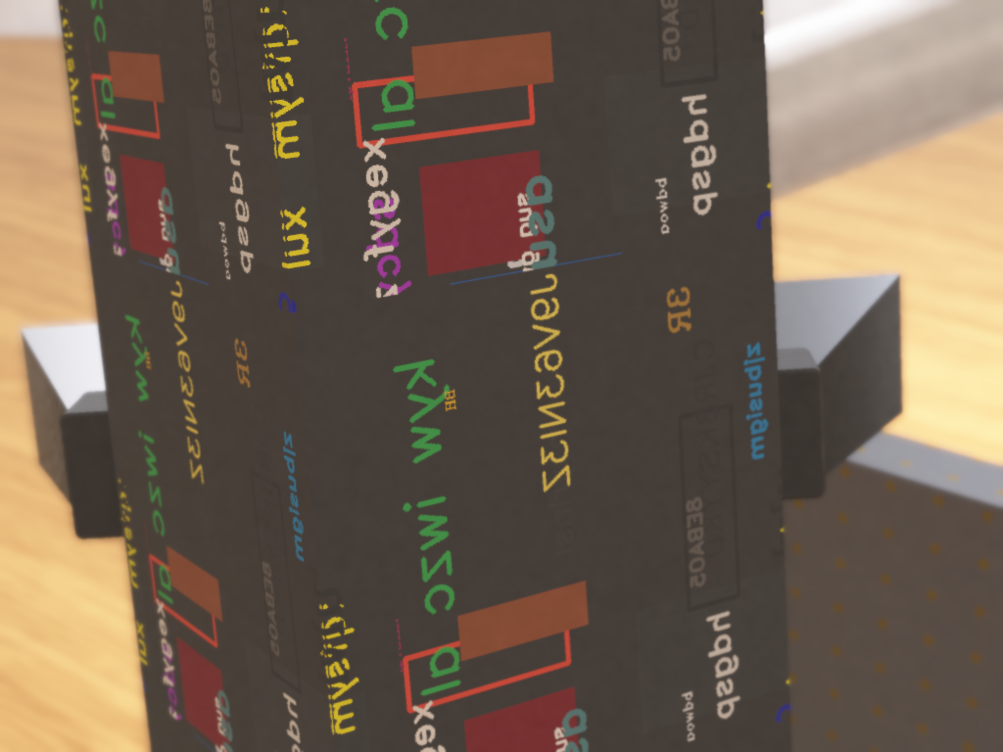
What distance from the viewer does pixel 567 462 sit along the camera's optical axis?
23.4cm

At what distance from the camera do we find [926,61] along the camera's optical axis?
50.8cm

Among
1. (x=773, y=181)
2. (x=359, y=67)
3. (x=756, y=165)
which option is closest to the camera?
(x=359, y=67)

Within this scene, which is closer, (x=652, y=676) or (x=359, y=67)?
(x=359, y=67)

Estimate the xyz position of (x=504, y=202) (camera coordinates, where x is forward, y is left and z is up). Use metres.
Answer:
(0.223, 0.000, 0.020)

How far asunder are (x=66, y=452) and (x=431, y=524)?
0.082 metres

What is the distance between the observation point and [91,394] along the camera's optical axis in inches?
11.57

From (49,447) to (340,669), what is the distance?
11.6 centimetres

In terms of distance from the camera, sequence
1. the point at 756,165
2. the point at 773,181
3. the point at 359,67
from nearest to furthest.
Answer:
the point at 359,67 < the point at 756,165 < the point at 773,181

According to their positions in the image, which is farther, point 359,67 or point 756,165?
point 756,165

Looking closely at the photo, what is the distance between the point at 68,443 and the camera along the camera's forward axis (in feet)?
0.931

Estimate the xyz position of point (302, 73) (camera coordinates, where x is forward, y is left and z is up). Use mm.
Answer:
(207, 22, 33)

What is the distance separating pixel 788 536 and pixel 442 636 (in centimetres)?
26.8

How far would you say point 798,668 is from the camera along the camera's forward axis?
49.6 centimetres

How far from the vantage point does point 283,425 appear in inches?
8.63

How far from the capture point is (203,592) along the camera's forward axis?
254 mm

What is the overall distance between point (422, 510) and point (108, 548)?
2005 mm

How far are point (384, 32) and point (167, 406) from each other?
0.221 ft

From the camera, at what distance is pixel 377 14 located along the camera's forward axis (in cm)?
21.0

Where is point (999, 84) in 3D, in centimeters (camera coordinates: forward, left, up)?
(52.0, -13.6, 8.0)

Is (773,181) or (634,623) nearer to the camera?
(634,623)

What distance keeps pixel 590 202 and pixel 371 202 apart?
29mm

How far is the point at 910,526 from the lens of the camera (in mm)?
458
